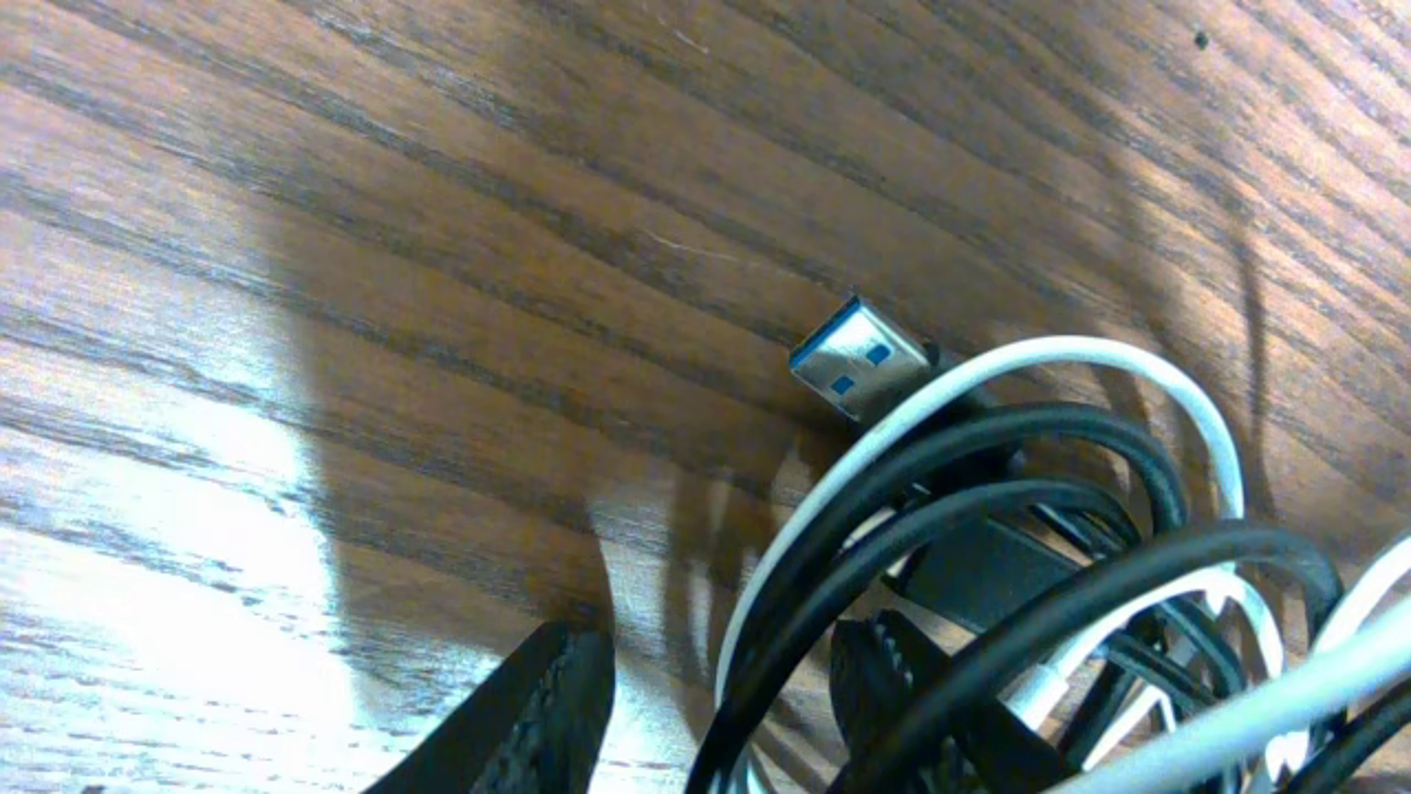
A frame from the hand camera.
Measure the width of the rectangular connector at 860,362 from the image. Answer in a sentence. To grasp the rectangular connector at 860,362, the gripper must open about 14 mm.
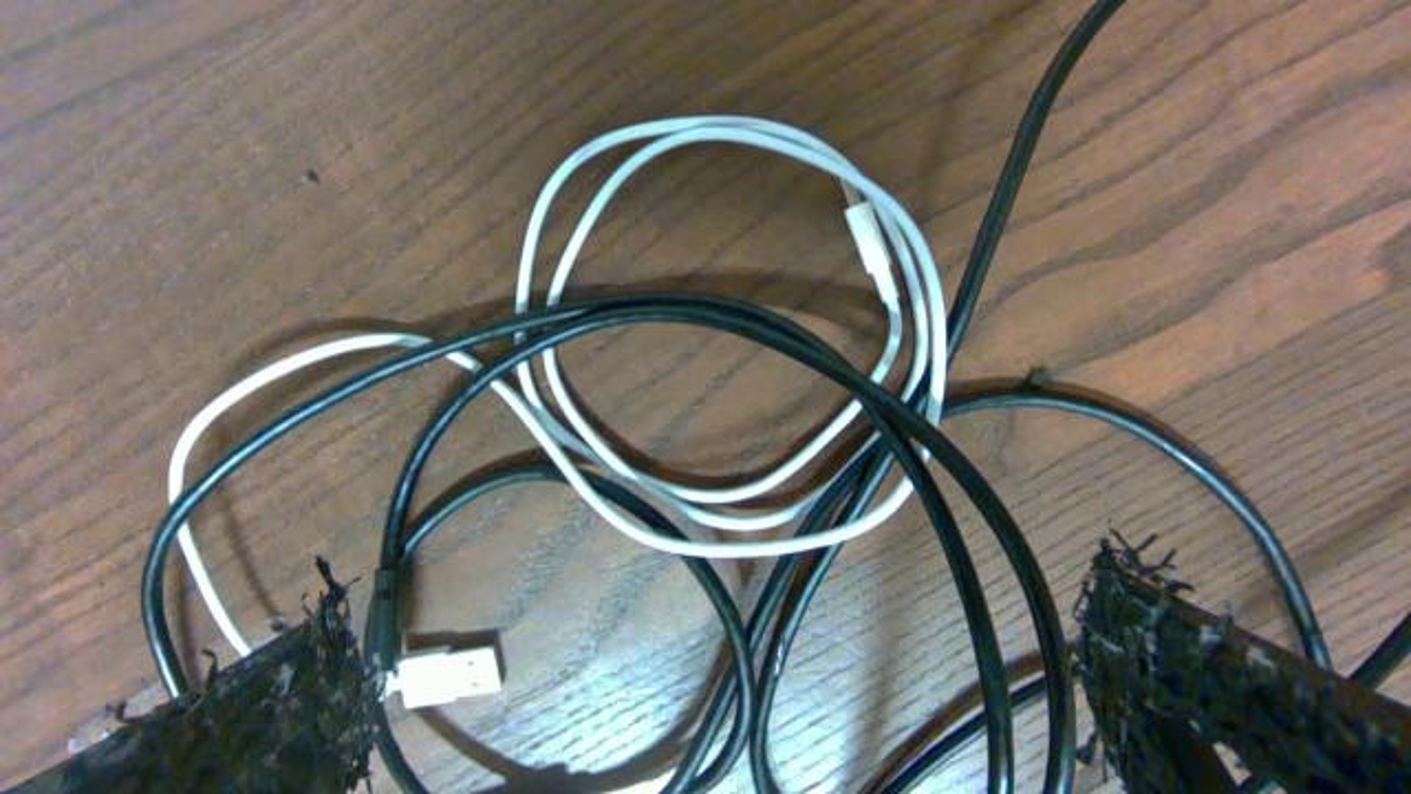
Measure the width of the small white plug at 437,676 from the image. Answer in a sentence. To grasp the small white plug at 437,676, the gripper must open about 15 mm.
